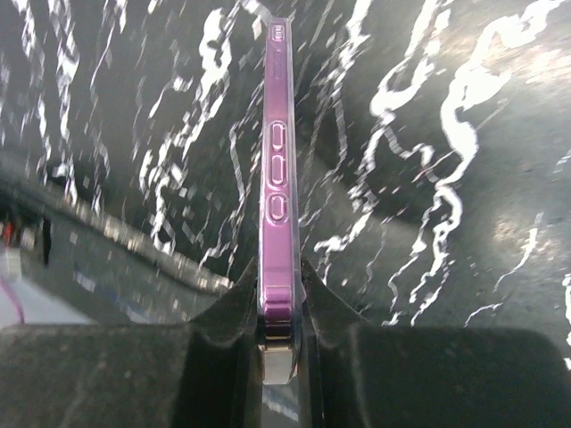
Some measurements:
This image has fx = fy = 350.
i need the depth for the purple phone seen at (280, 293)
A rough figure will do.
The camera is separated from the purple phone seen at (280, 293) by 3 in.
